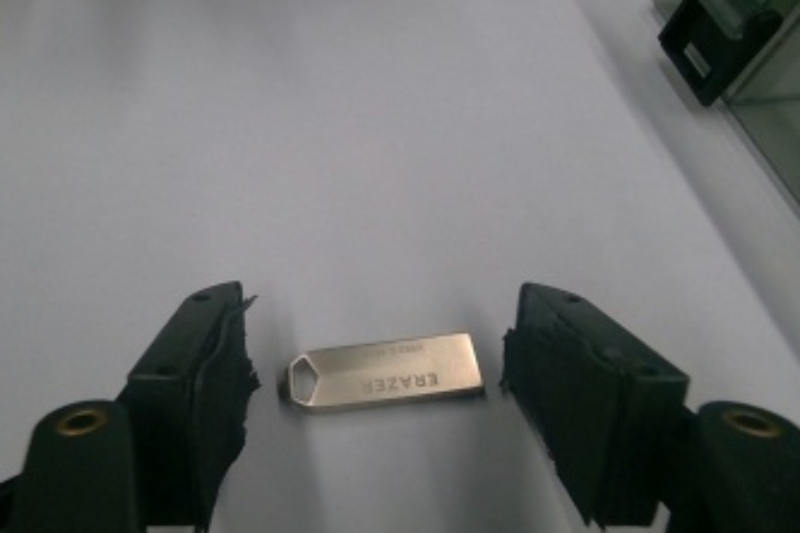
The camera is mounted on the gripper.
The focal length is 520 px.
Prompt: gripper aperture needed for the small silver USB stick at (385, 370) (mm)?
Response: 12 millimetres

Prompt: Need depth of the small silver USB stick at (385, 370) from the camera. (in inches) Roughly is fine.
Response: 4 inches

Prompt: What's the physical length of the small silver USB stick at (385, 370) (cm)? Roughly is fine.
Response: 4 centimetres

